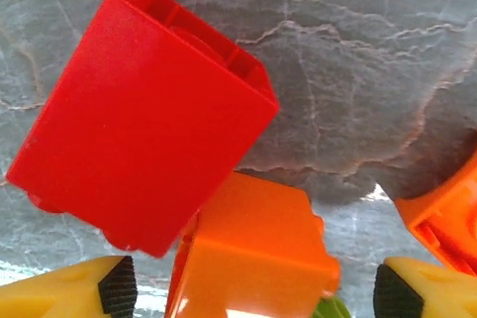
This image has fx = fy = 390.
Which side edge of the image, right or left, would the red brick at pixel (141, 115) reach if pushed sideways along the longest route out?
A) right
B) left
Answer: A) right
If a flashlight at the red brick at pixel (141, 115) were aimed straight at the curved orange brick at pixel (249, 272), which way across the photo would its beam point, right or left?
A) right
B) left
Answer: A) right
